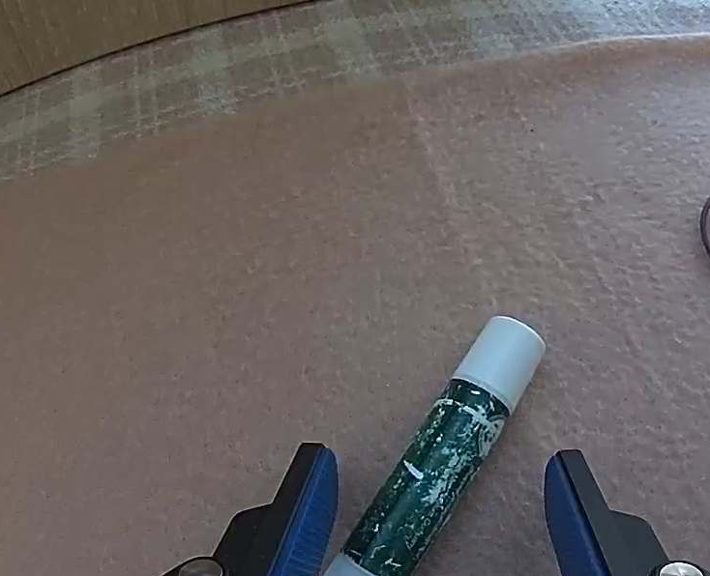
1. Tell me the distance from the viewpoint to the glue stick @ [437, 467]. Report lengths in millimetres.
roughly 115 mm
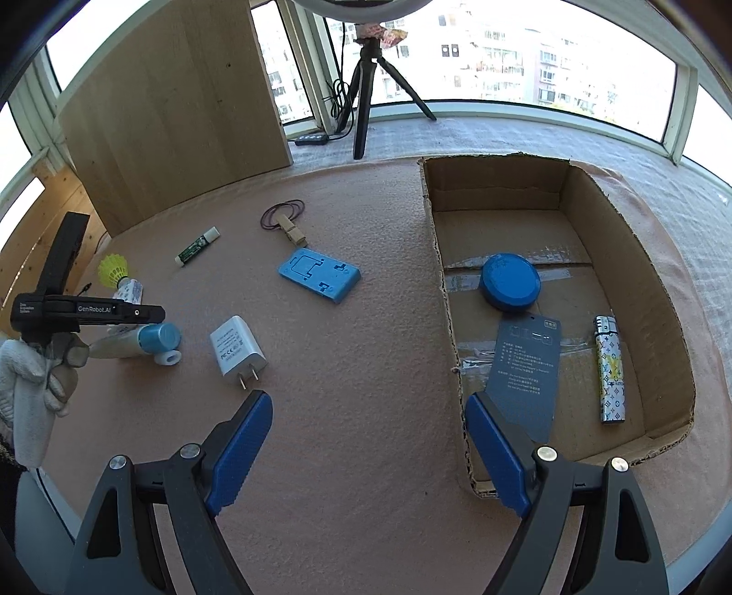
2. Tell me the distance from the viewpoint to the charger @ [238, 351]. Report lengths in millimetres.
roughly 201 mm
